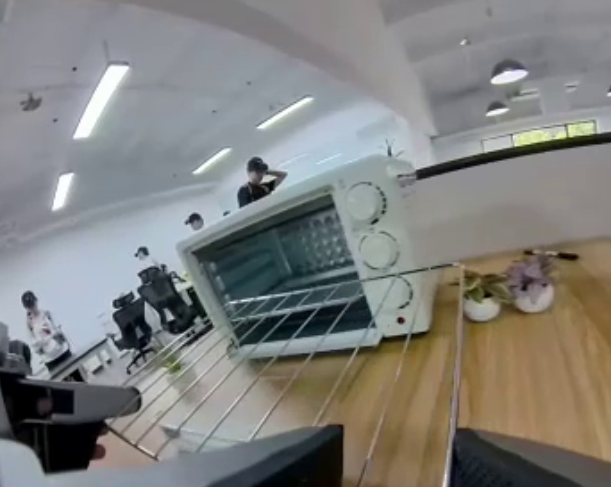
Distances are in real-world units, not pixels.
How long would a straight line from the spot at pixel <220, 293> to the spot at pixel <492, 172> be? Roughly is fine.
26 in
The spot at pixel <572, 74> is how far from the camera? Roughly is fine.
127 in
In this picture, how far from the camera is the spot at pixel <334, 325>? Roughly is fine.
18 in
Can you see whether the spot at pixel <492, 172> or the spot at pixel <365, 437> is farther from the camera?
The spot at pixel <492, 172>
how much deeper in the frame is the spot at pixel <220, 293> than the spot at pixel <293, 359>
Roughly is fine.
4 in
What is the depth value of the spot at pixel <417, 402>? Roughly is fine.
9 in
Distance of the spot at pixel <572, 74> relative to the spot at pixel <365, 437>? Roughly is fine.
265 in
